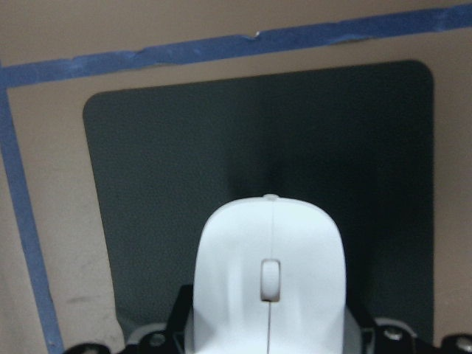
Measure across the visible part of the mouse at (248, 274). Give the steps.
Real span ≈ 5.8 cm
Edge pixels: (195, 274), (345, 274)
Span in the image = 345 - 195 = 150 px
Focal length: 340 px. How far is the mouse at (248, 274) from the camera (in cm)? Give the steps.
Distance from the camera = focal length × real span / span in the image = 340 × 5.8 / 150 = 13.1 cm
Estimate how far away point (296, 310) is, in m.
0.131
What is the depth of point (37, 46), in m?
0.155
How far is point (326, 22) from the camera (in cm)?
14.7
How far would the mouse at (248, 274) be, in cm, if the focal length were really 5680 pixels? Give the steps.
Distance from the camera = focal length × real span / span in the image = 5680 × 5.8 / 150 = 219.6 cm
